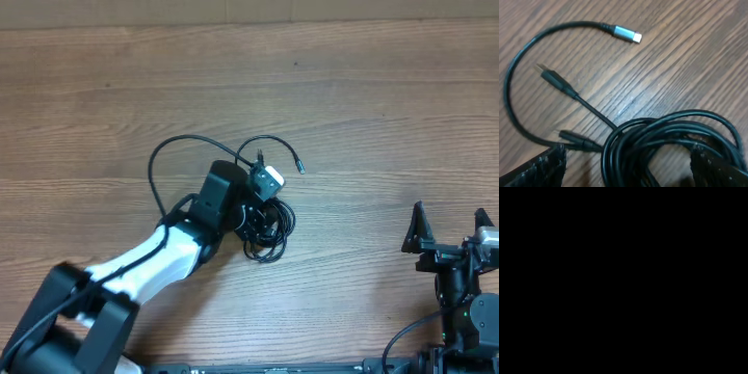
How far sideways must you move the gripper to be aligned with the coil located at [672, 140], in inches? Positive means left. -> -1.3
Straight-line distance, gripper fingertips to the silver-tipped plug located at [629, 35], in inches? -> 4.7
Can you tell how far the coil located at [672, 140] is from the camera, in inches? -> 5.0
